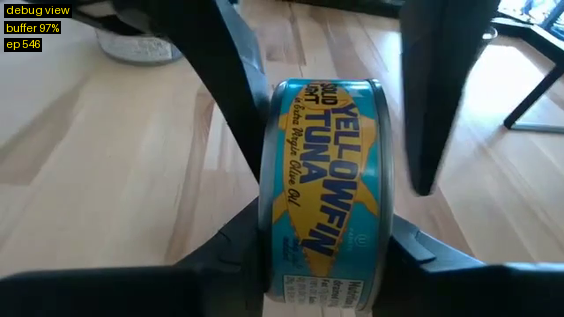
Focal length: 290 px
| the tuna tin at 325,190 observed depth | 7 cm |
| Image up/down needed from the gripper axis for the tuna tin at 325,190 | Up |
